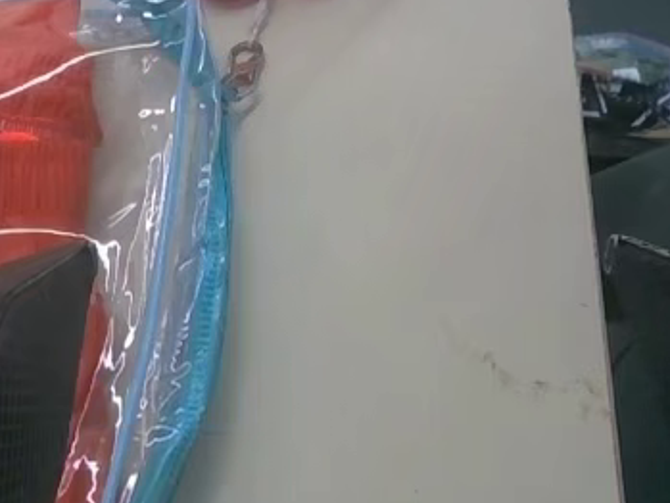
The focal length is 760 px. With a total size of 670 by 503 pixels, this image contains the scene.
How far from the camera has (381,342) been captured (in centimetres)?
24.8

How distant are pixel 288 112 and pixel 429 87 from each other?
5.6 centimetres

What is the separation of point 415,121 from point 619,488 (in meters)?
0.14

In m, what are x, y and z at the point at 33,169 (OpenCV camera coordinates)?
(-0.095, -0.026, 0.232)

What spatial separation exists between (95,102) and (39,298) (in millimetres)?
201

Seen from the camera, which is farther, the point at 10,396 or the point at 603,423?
the point at 603,423

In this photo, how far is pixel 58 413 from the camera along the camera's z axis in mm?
84

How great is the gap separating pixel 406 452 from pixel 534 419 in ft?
0.14

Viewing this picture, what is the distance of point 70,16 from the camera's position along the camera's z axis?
0.895 feet

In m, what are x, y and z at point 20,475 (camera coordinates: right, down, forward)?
(-0.030, 0.022, 0.071)

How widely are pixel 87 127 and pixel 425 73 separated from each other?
13.3 centimetres

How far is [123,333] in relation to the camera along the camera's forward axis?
8.78 inches

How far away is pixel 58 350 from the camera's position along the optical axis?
8.4cm

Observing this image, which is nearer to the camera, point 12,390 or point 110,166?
point 12,390

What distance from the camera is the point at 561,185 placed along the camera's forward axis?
0.919 ft

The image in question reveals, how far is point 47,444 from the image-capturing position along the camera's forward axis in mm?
80

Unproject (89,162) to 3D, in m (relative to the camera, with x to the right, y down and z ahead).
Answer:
(-0.082, -0.030, 0.247)

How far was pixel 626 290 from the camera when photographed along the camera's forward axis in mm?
103

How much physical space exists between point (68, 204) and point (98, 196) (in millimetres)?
17

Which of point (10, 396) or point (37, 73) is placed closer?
point (10, 396)

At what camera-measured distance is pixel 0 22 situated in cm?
26.7
